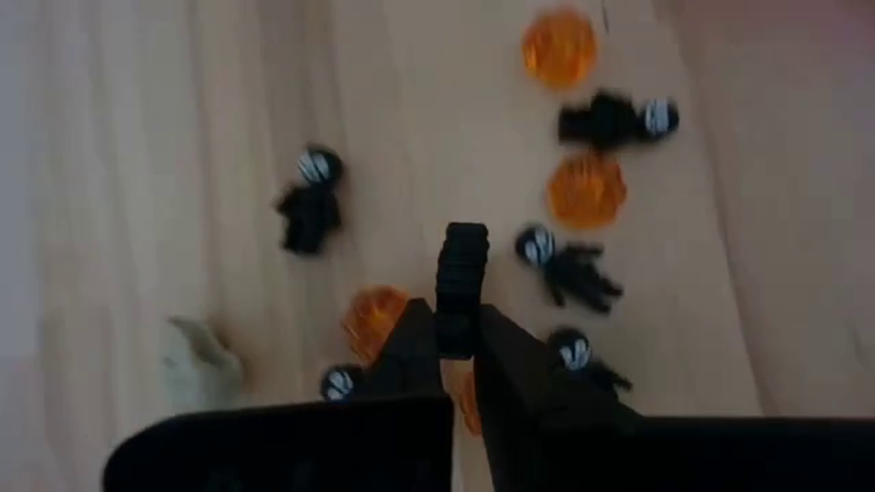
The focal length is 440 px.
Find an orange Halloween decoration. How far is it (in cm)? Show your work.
Location: (561, 47)
Edge pixels: (531, 27), (591, 67)
Apparent size = sqrt((591 - 531)^2 + (67 - 27)^2) = 72 px
Actual size ≈ 2.4 cm
Distance = focal length * actual size / apparent size = 440 * 2.4 / 72 = 14.7 cm
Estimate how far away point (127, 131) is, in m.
0.157
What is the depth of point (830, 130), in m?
0.139
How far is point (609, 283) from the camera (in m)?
0.135
